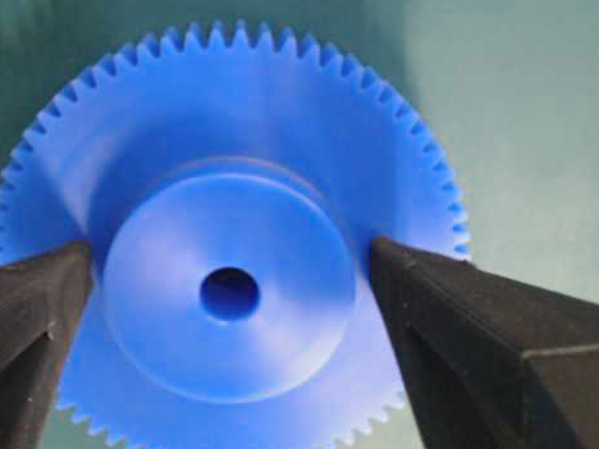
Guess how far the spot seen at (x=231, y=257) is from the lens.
The camera sees the spot seen at (x=231, y=257) at a depth of 16.2 centimetres.
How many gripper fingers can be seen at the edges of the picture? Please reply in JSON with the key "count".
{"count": 2}
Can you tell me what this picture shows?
A blue toothed gear with a raised round hub and a hole in its center sits on a grey-green surface between two dark gripper fingers.
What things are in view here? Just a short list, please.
Blue gear, two dark gripper fingers, grey-green surface
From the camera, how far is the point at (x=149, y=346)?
The point at (x=149, y=346) sits 16.5 centimetres from the camera.
